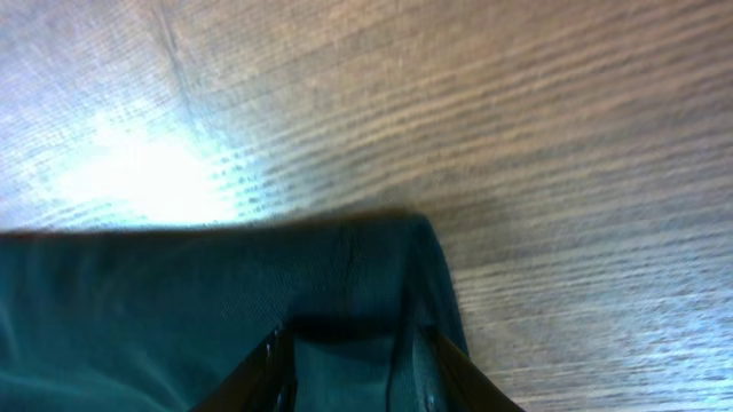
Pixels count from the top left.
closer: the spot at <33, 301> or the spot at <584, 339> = The spot at <584, 339>
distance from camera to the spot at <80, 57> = 14 cm
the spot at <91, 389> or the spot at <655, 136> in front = The spot at <655, 136>
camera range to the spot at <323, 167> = 12 cm
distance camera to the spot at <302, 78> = 12 cm
